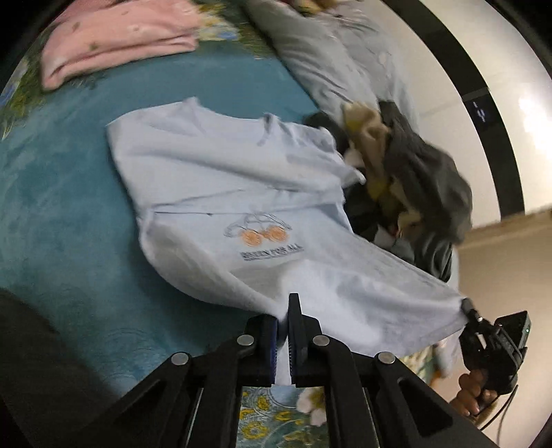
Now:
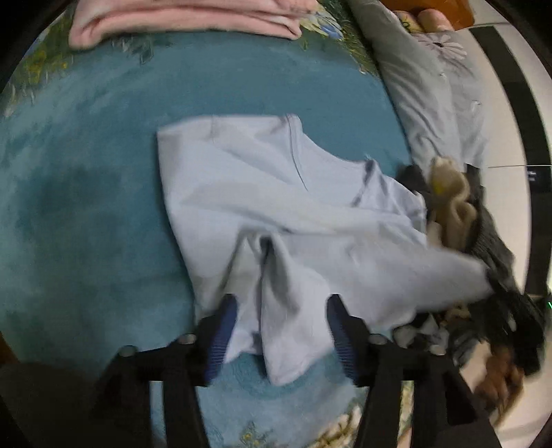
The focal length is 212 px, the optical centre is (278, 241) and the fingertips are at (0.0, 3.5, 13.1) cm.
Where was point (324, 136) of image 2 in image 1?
[228, 108]
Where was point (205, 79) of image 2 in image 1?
[133, 91]
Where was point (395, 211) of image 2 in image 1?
[302, 144]
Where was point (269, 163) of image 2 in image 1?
[179, 128]
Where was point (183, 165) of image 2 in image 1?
[121, 137]
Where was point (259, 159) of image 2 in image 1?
[171, 126]
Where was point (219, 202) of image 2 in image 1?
[145, 154]
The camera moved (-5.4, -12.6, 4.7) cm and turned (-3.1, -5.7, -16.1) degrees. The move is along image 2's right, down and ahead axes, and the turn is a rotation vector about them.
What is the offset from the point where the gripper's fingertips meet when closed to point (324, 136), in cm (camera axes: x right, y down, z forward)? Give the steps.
Match in image 1: (228, 108)
Lens distortion: too large to triangulate
Depth by eye ≈ 24.2 cm
Right of the camera ≈ 5.8 cm
Down from the camera ≈ -13.4 cm
From the fingertips = (right, down, depth) - fingertips = (5.8, -13.4, 24.2) - (0.0, 3.5, 13.1) = (5.8, -16.9, 11.1) cm
Between the fingers? no
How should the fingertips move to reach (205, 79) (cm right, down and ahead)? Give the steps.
Match in image 1: (133, 91)
Lens distortion: too large to triangulate
Depth by eye ≈ 15.7 cm
Right of the camera ≈ -7.4 cm
Down from the camera ≈ -16.3 cm
From the fingertips = (right, down, depth) - fingertips = (-7.4, -16.3, 15.7) - (0.0, 3.5, 13.1) = (-7.4, -19.8, 2.6) cm
Between the fingers? no
